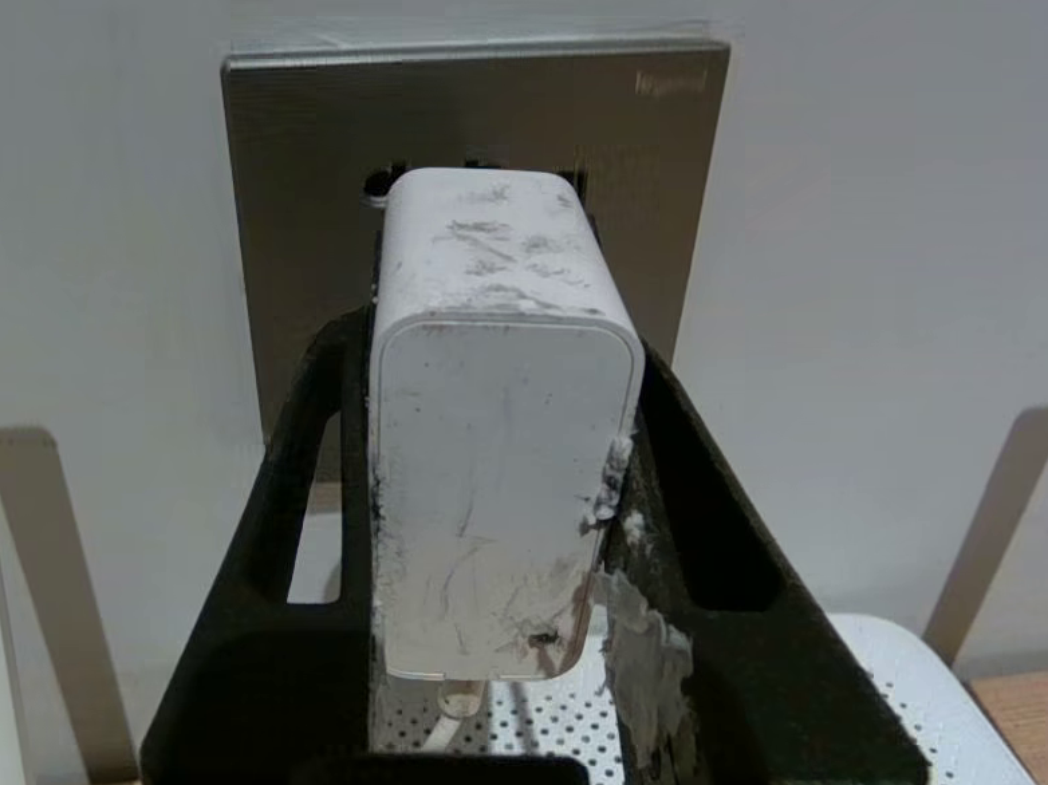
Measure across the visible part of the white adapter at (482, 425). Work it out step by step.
True span ≈ 3.1 cm
Edge pixels: (368, 419), (631, 435)
Span in pixels = sqrt((631 - 368)^2 + (435 - 419)^2) = 263 px
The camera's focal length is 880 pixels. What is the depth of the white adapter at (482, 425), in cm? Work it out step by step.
Distance = focal length * true span / span in pixels = 880 * 3.1 / 263 = 10.4 cm
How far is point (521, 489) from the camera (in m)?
0.105
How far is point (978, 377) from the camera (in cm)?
21.0
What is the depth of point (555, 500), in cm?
10.6
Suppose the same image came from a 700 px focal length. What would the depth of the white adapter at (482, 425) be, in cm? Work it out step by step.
Distance = focal length * true span / span in pixels = 700 * 3.1 / 263 = 8.3 cm
